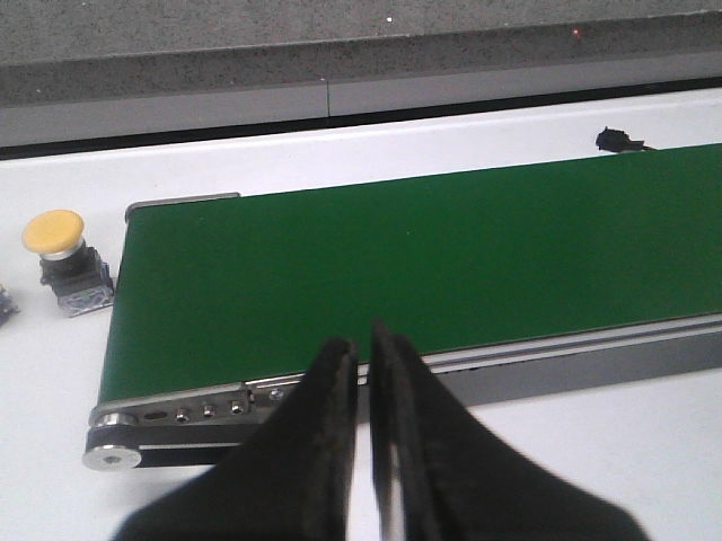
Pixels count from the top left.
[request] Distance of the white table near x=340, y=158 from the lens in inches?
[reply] The depth is 21.2 inches.
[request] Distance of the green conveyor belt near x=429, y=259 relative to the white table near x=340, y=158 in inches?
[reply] Roughly 8.4 inches in a straight line.
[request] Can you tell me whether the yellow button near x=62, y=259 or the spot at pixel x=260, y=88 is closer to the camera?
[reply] The yellow button near x=62, y=259 is the nearer one.
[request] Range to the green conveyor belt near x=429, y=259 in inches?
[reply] About 14.2 inches.
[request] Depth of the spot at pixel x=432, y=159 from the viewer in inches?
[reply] Depth: 21.2 inches.
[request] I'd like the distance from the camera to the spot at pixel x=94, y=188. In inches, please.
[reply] The spot at pixel x=94, y=188 sits about 20.0 inches away.
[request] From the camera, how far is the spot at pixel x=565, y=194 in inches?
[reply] Somewhere near 15.8 inches.
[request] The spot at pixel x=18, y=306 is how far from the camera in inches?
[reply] 16.6 inches.
